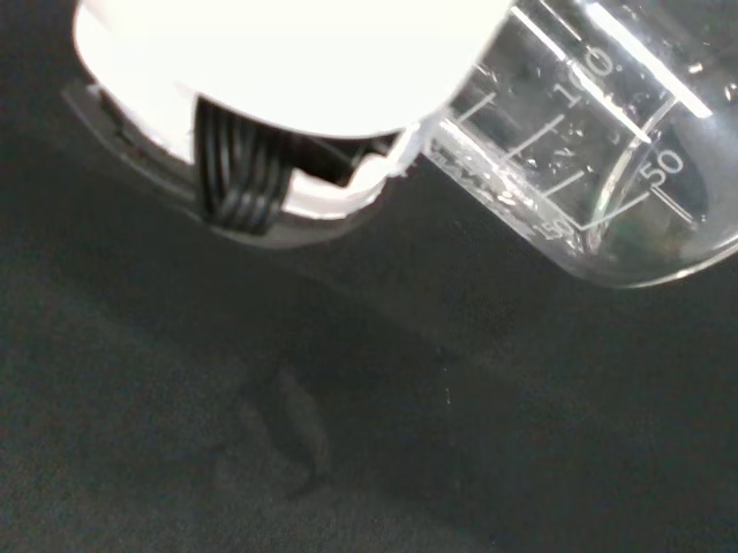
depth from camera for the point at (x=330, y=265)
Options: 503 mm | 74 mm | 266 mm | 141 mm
266 mm
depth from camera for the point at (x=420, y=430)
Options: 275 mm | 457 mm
275 mm
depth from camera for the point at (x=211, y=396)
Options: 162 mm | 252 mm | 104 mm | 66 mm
252 mm
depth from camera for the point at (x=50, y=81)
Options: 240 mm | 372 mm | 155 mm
240 mm
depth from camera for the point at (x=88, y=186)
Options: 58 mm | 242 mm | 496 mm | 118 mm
242 mm
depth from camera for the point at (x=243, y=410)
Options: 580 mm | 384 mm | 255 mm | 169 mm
255 mm
